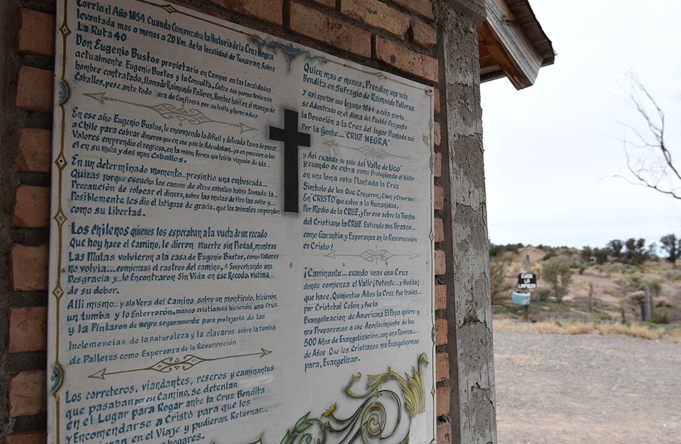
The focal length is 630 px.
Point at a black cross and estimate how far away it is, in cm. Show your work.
Location: (290, 156)
Edges: (288, 110), (291, 212)
Size in the image = √((291 - 288)² + (212 - 110)²) = 102 px
Physical size ≈ 18.3 cm
Depth = focal length · physical size / size in the image = 630 · 18.3 / 102 = 113.0 cm
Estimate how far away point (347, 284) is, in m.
1.188
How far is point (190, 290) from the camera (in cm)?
100.2
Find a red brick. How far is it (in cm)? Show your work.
Location: (407, 59)
Edges: (376, 45), (436, 73)
Size in the image = √((436 - 376)² + (73 - 45)²) = 66 px
Physical size ≈ 14.4 cm
Depth = focal length · physical size / size in the image = 630 · 14.4 / 66 = 137.5 cm
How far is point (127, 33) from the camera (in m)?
0.983
